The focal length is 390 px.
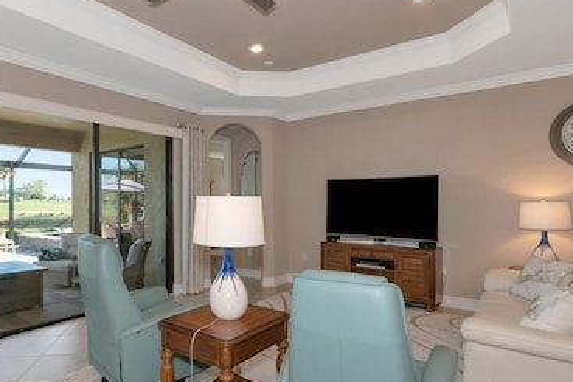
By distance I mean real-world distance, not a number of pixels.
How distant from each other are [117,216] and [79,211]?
0.60m

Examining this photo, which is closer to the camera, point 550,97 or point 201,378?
point 201,378

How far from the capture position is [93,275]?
7.36 feet

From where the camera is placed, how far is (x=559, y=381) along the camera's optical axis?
2.18 meters

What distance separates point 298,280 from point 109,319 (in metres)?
1.44

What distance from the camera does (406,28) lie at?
4291 mm

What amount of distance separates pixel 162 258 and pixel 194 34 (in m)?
2.97

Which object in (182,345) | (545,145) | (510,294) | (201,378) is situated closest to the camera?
(182,345)

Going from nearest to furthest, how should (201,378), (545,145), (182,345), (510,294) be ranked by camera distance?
(182,345) < (201,378) < (510,294) < (545,145)

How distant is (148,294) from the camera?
2.97m

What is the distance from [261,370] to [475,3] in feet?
11.9

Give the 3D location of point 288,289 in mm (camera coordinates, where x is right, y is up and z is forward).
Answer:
(-29, -1554, 5967)

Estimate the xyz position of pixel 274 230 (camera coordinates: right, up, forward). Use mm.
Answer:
(-259, -662, 6224)

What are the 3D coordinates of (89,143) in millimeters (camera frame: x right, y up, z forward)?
(-2349, 551, 4346)

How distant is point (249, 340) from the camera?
2.04m

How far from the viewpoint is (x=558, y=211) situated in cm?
425

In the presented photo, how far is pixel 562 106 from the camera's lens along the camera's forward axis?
15.6 feet

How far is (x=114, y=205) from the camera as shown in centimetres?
469

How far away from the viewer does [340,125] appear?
6.13 metres

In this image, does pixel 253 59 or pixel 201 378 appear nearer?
pixel 201 378

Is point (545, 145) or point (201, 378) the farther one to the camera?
point (545, 145)

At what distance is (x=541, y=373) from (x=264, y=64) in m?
4.11

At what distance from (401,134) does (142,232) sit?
3.78 metres
